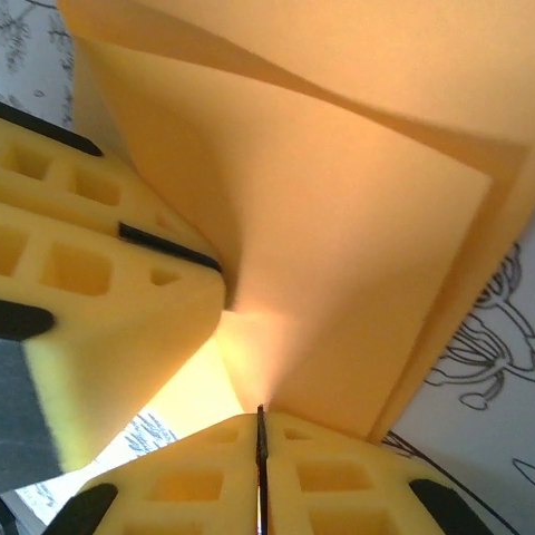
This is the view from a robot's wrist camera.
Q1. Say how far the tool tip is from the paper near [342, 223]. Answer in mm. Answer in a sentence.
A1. Measured at the fingertips, my distance to the paper near [342, 223] is 51 millimetres.

